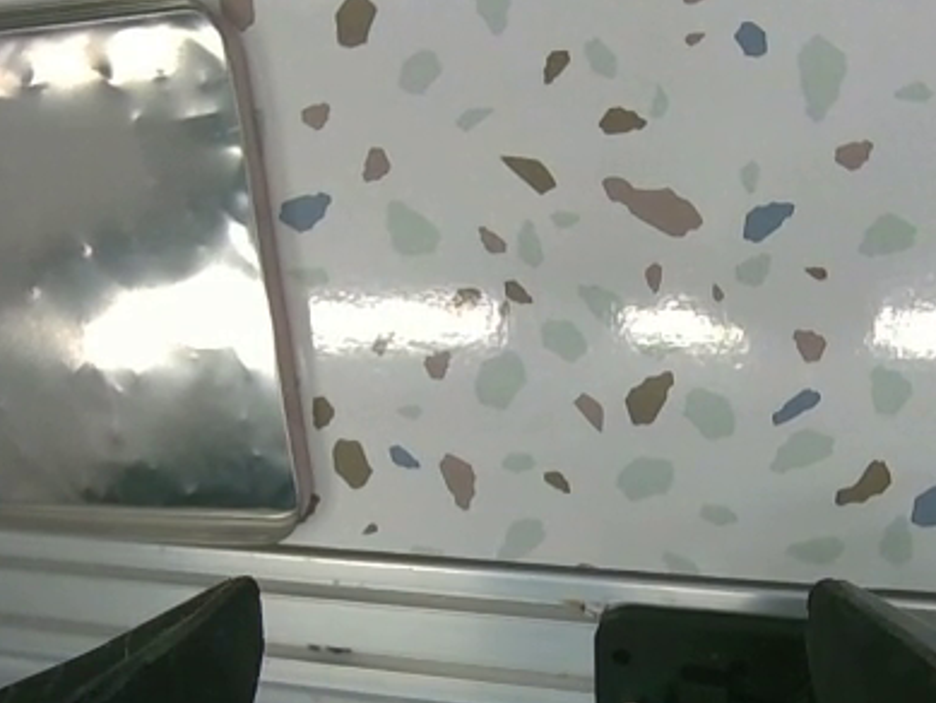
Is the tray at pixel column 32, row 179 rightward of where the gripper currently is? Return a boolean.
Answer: false
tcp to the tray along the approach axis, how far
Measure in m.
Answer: approx. 0.214 m
